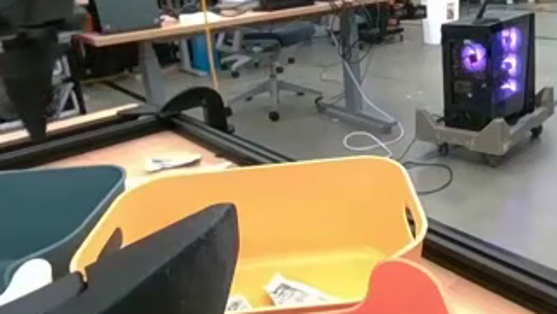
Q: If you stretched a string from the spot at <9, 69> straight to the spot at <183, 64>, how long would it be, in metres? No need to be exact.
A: 3.82 m
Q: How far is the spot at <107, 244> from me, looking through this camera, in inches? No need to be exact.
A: 15 in from the camera.
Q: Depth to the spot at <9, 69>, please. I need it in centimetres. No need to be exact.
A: 47 cm or so.
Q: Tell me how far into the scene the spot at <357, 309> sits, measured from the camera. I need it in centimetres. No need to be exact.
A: That's 31 cm.
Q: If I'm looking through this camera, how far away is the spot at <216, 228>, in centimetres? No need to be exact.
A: 10 cm from the camera.
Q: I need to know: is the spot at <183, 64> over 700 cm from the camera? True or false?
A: false
